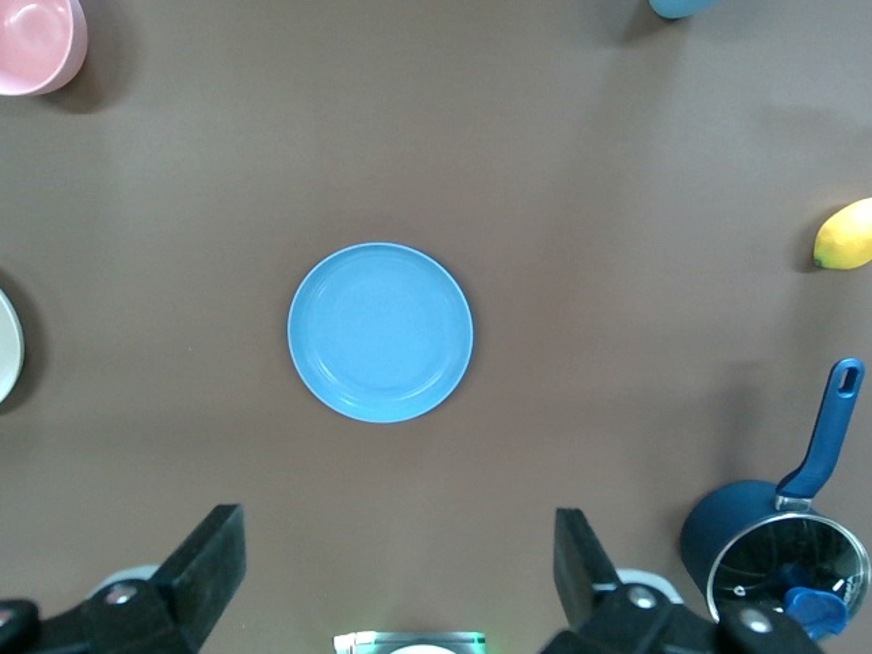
Which vertical direction in the image is the pink bowl at (44, 33) from the blue plate at (379, 320)? Answer up or down. up
right or left: where does the lemon have to go to get to the pink bowl at (44, 33)? left
Is the blue plate at (379, 320) too wide to fit in the gripper, which opens to 10 cm? yes
Would a person carrying the lemon over to the blue plate at (379, 320) have to move it toward the right or the left side of the photo? left
What vertical direction in the picture is the pink bowl at (44, 33) from the lemon, up or down? up
